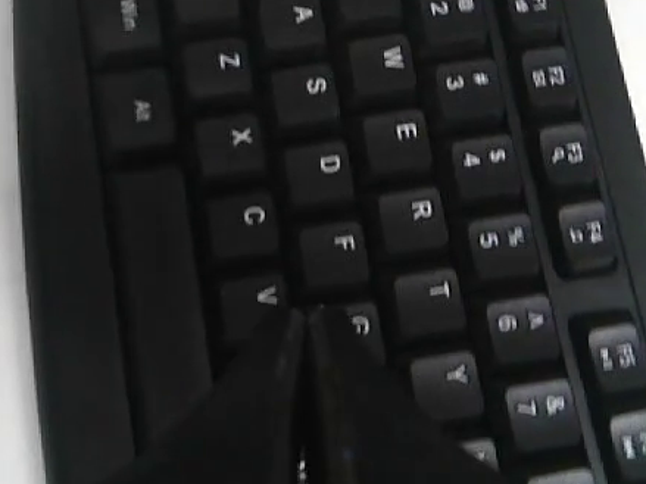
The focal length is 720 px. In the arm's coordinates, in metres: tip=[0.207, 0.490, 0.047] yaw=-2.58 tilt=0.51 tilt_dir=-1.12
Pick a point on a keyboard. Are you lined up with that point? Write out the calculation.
Keyboard: pixel (327, 159)
Spot straight below the gripper: (290, 377)
Gap right in the picture ≈ 0.007 m
Gap up in the picture ≈ 0.047 m
Picture right, in the arm's axes = (cos(yaw), sin(yaw)) = (cos(-2.58), sin(-2.58)) = (-0.846, -0.533)
Picture up, in the arm's axes = (-sin(yaw), cos(yaw)) = (0.533, -0.846)
Move = gap right * picture right + gap up * picture up = 0.007 * (-0.846, -0.533) + 0.047 * (0.533, -0.846) = (0.019, -0.043) m
Goal = tip + move = (0.207, 0.490) + (0.019, -0.043) = (0.226, 0.447) m
Length of the move = sqrt(0.019^2 + (-0.043)^2) = 0.047 m
Lined up (within 0.02 m)? 0.047 >= 0.02, so no
